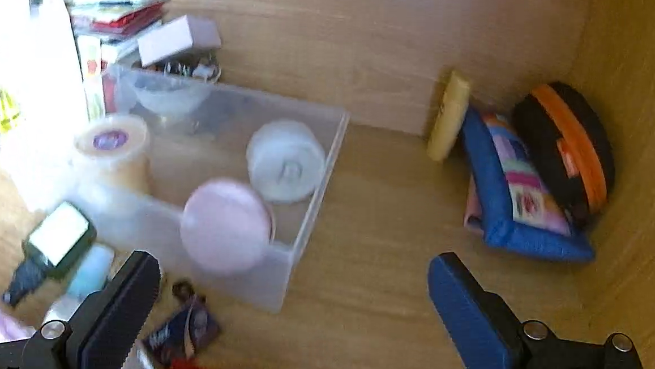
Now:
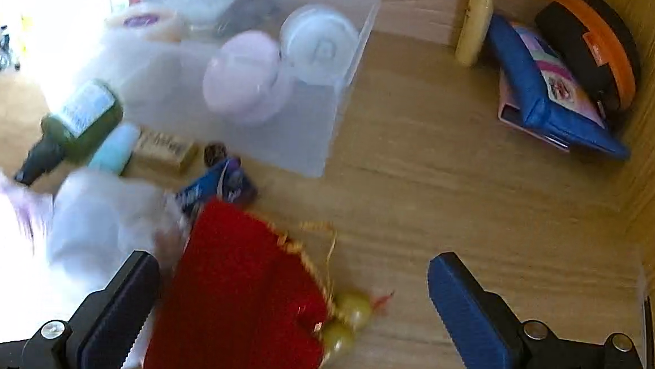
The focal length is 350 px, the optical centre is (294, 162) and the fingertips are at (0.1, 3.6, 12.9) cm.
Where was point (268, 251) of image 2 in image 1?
out of view
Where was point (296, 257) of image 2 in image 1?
out of view
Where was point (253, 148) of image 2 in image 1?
[217, 284]
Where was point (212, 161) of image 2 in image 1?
[180, 298]
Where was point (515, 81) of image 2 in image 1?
[482, 194]
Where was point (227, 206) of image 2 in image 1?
[191, 367]
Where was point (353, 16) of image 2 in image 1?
[321, 133]
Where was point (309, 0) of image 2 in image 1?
[278, 112]
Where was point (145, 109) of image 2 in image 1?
[117, 226]
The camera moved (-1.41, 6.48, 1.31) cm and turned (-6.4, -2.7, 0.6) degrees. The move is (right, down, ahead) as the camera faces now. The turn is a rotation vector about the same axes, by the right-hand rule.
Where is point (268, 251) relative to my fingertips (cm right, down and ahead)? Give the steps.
In image 1: out of view, so can't triangulate
Estimated depth ≈ 13.4 cm
Right of the camera = (x - centre x) * depth / focal length = (268 - 294) * 13.4 / 350 = -1.0 cm
Down from the camera = (y - centre y) * depth / focal length = (251 - 162) * 13.4 / 350 = 3.4 cm
From the fingertips = (right, down, depth) - fingertips = (-1.0, 3.4, 13.4) - (0.1, 3.6, 12.9) = (-1.1, -0.2, 0.5) cm
Would the fingertips close on that exact spot? maybe
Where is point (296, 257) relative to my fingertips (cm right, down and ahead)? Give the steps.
In image 1: out of view, so can't triangulate
Estimated depth ≈ 13.9 cm
Right of the camera = (x - centre x) * depth / focal length = (296 - 294) * 13.9 / 350 = 0.1 cm
Down from the camera = (y - centre y) * depth / focal length = (257 - 162) * 13.9 / 350 = 3.8 cm
From the fingertips = (right, down, depth) - fingertips = (0.1, 3.8, 13.9) - (0.1, 3.6, 12.9) = (0.0, 0.2, 1.0) cm
Would the fingertips close on that exact spot? maybe
